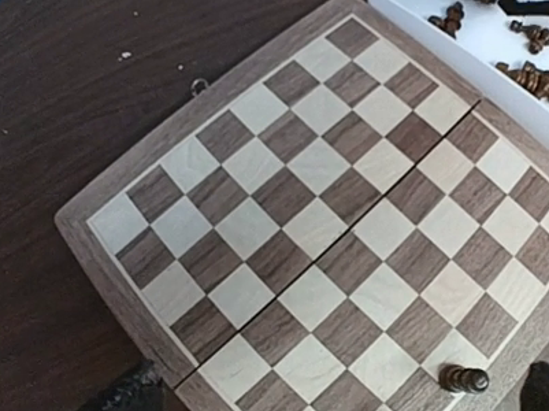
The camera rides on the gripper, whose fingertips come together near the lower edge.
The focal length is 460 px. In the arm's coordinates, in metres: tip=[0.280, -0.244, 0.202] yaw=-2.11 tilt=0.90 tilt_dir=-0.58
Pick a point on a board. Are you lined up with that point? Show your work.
Board: pixel (337, 229)
Going straight down, the gripper lands at: (331, 381)
Gap right in the picture ≈ 0.002 m
Gap up in the picture ≈ 0.092 m
Picture right, in the arm's axes = (cos(yaw), sin(yaw)) = (cos(-2.11), sin(-2.11)) = (-0.513, -0.858)
Picture up, in the arm's axes = (-sin(yaw), cos(yaw)) = (0.858, -0.513)
Move = gap right × picture right + gap up × picture up = 0.002 × (-0.513, -0.858) + 0.092 × (0.858, -0.513) = (0.078, -0.049) m
Goal = tip + move = (0.280, -0.244) + (0.078, -0.049) = (0.358, -0.293) m
Distance to move = √(0.078² + (-0.049)²) = 0.092 m
Lined up (within 0.02 m)? 0.092 ≥ 0.02, so no
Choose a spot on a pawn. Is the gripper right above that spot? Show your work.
Pawn: pixel (456, 378)
Going straight down, the gripper lands at: (331, 381)
Gap right in the picture ≈ 0.066 m
Gap up in the picture ≈ 0.000 m
Picture right, in the arm's axes = (cos(yaw), sin(yaw)) = (cos(-2.11), sin(-2.11)) = (-0.513, -0.858)
Picture up, in the arm's axes = (-sin(yaw), cos(yaw)) = (0.858, -0.513)
Move = gap right × picture right + gap up × picture up = 0.066 × (-0.513, -0.858) + 0.000 × (0.858, -0.513) = (-0.034, -0.057) m
Goal = tip + move = (0.280, -0.244) + (-0.034, -0.057) = (0.246, -0.301) m
Distance to move = √((-0.034)² + (-0.057)²) = 0.066 m
Lined up (within 0.02 m)? 0.066 ≥ 0.02, so no
